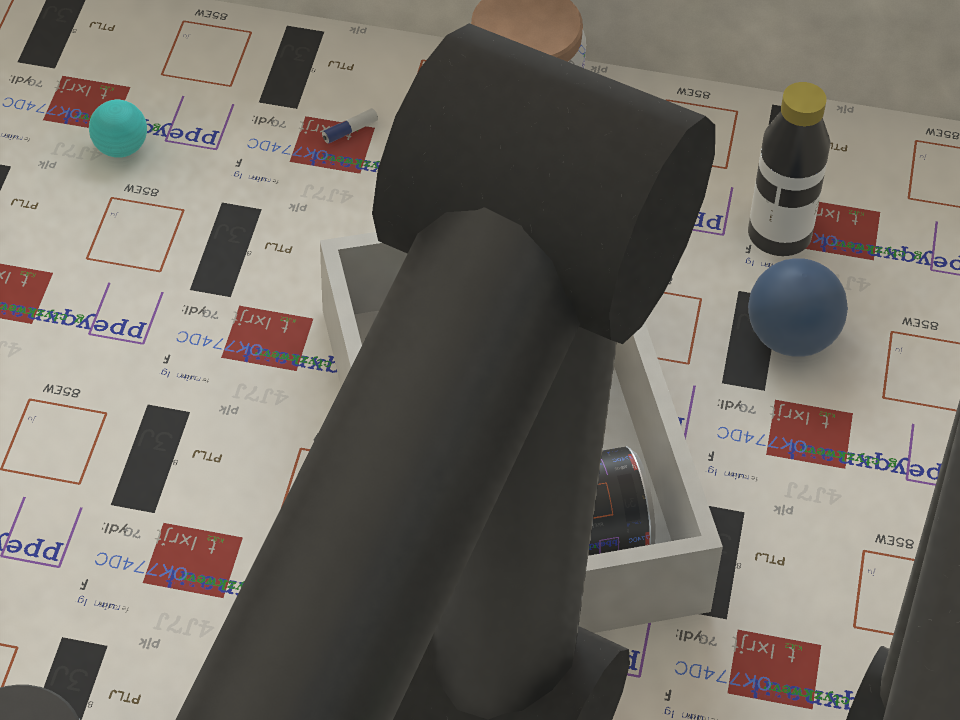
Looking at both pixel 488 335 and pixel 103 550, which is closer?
pixel 488 335

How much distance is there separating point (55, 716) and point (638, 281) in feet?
1.79

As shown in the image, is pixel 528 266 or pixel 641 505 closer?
pixel 528 266

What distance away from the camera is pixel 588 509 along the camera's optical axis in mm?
1155

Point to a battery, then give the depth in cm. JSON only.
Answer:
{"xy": [350, 125], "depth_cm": 182.0}

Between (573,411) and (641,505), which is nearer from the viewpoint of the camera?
(573,411)

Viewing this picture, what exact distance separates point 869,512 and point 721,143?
34.7 centimetres

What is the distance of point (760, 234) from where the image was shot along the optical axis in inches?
69.07

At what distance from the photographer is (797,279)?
1.66 meters

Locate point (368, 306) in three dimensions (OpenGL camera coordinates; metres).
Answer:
(-0.079, 0.038, -1.710)

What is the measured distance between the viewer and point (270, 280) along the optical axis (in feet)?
5.69

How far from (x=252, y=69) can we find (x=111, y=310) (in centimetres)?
25.8

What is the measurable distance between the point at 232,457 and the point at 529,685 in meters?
0.45

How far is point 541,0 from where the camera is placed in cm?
174.5

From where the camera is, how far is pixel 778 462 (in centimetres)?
164.6

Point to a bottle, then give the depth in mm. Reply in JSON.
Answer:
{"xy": [790, 173], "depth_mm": 1694}

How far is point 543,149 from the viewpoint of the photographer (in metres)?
0.97

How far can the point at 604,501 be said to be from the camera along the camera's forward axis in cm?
153.3

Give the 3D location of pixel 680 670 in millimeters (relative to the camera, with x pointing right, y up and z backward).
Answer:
(128, -198, -1541)
